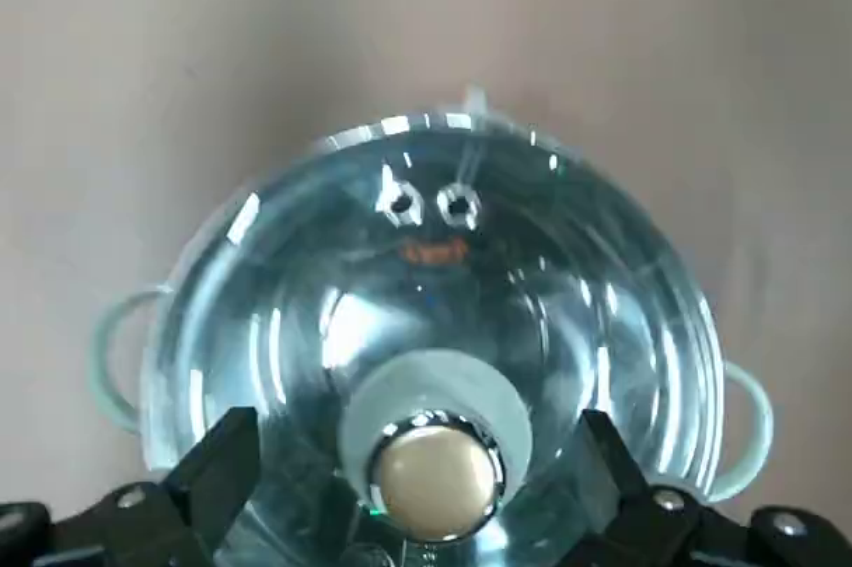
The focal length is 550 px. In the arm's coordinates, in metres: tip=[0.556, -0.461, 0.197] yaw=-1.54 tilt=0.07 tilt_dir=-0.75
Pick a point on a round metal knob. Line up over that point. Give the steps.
Round metal knob: pixel (437, 479)
Where the gripper would land: (422, 419)
Error right in the picture ≈ 0.005 m
Error up in the picture ≈ -0.016 m
Picture right, in the arm's axes = (cos(yaw), sin(yaw)) = (cos(-1.54), sin(-1.54)) = (0.031, -1.000)
Picture up, in the arm's axes = (-sin(yaw), cos(yaw)) = (1.000, 0.031)
Move = error right × picture right + error up × picture up = 0.005 × (0.031, -1.000) + (-0.016) × (1.000, 0.031) = (-0.016, -0.005) m
Target = tip + move = (0.556, -0.461) + (-0.016, -0.005) = (0.540, -0.466) m
Length of the move = √((-0.016)² + (-0.005)²) = 0.017 m
Lined up to begin with (within 0.02 m)? 0.017 < 0.02, so yes
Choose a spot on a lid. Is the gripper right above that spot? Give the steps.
Lid: pixel (422, 298)
Where the gripper would land: (422, 419)
Error right in the picture ≈ -0.001 m
Error up in the picture ≈ 0.020 m
Picture right, in the arm's axes = (cos(yaw), sin(yaw)) = (cos(-1.54), sin(-1.54)) = (0.031, -1.000)
Picture up, in the arm's axes = (-sin(yaw), cos(yaw)) = (1.000, 0.031)
Move = error right × picture right + error up × picture up = -0.001 × (0.031, -1.000) + 0.020 × (1.000, 0.031) = (0.020, 0.002) m
Target = tip + move = (0.556, -0.461) + (0.020, 0.002) = (0.576, -0.459) m
Length of the move = √(0.020² + 0.002²) = 0.02010 m
Lined up (within 0.02 m)? 0.02010 ≥ 0.02, so no
